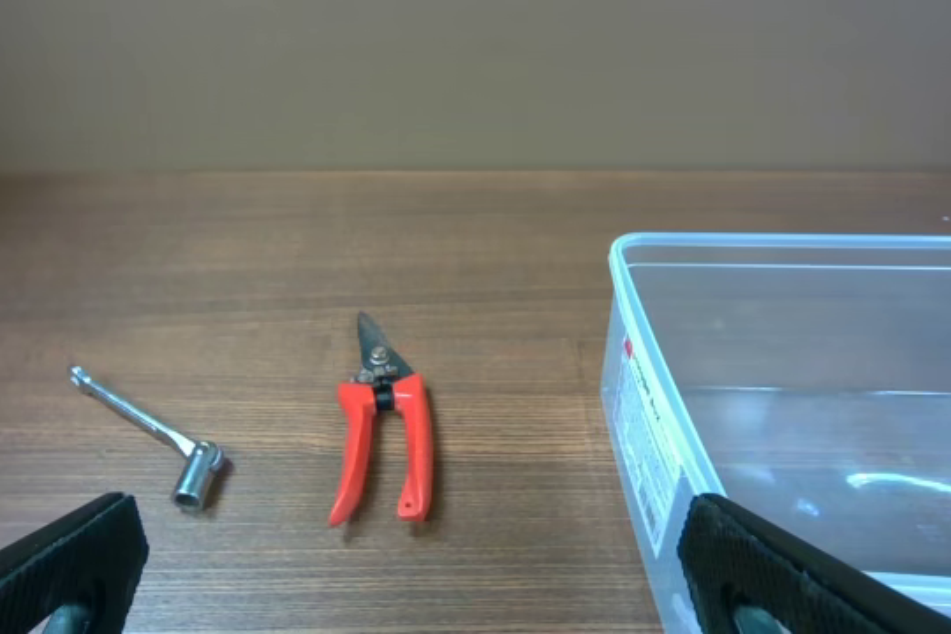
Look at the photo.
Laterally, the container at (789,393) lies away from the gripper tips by 22.0 centimetres to the right.
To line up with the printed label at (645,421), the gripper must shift right.
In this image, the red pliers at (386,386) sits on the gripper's left.
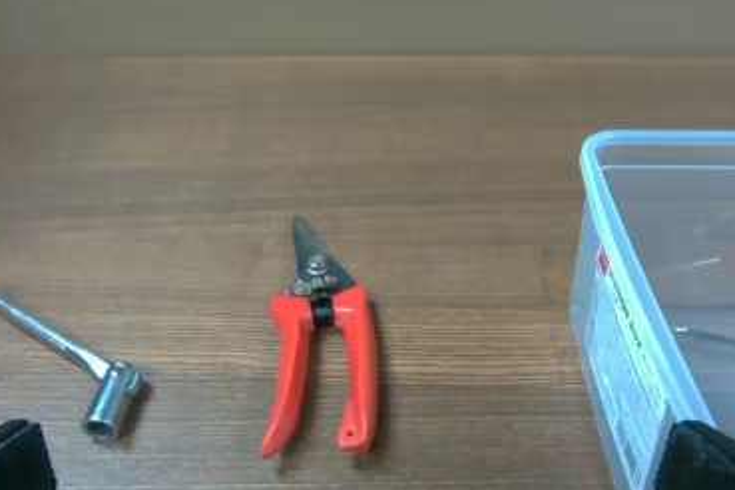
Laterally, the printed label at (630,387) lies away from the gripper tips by 8.9 centimetres to the right.
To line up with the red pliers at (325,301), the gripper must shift left.
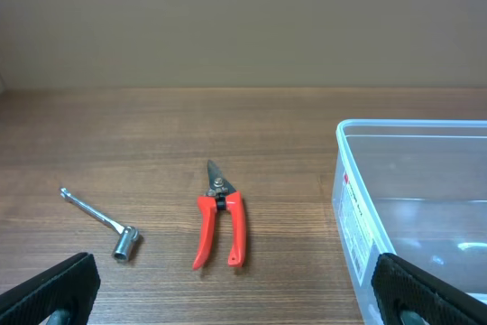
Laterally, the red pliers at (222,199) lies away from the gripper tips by 1.8 centimetres to the left.
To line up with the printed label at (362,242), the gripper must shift right.
